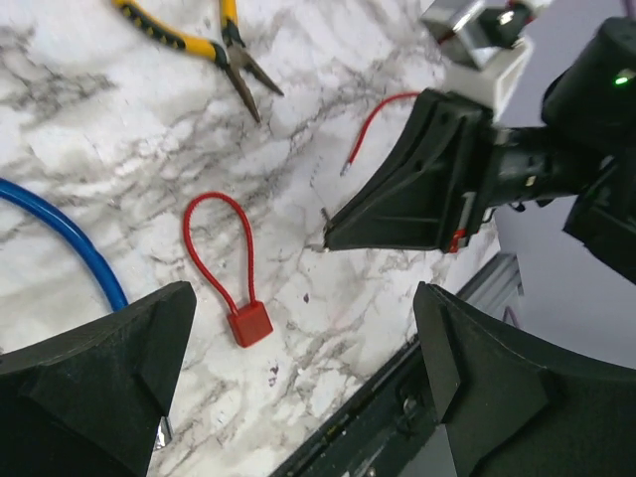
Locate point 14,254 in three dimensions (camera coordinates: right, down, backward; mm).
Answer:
(-200, 8, -251)

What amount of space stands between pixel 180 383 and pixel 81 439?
0.263 m

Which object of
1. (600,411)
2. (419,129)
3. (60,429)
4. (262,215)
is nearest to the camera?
(600,411)

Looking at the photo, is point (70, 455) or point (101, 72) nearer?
point (70, 455)

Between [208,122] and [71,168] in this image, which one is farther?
[208,122]

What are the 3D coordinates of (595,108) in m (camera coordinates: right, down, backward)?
(0.172, -0.084, -0.241)

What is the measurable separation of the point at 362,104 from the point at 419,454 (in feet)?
1.587

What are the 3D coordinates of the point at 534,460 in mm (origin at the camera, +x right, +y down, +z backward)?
(40, 41, -72)

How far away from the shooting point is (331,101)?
44.0cm

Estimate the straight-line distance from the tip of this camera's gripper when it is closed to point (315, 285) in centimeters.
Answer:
27.5

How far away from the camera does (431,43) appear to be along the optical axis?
57.7 centimetres

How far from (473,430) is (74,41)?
337 mm

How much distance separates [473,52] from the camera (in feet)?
0.752

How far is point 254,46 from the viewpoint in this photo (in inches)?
14.71

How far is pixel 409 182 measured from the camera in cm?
25.5

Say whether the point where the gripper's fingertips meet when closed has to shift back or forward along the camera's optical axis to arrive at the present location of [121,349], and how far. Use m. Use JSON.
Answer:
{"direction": "back", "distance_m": 0.053}

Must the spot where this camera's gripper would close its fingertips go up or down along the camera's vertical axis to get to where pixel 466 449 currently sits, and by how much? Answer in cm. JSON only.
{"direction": "down", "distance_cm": 3.6}

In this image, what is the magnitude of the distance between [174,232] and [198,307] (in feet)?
0.222

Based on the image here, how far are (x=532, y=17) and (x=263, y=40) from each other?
25.2 cm

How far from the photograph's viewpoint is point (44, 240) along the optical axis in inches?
10.30

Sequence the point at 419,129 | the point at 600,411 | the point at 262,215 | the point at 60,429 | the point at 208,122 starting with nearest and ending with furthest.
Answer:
1. the point at 600,411
2. the point at 60,429
3. the point at 419,129
4. the point at 208,122
5. the point at 262,215

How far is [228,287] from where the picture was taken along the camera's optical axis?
0.354m

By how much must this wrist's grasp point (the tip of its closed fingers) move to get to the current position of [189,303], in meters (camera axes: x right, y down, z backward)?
(-0.043, 0.004, 0.004)

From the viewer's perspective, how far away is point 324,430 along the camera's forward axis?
0.432m

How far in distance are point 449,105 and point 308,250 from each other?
0.221m

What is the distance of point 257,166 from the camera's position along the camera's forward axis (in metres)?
0.376

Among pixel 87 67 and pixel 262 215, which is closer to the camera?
pixel 87 67
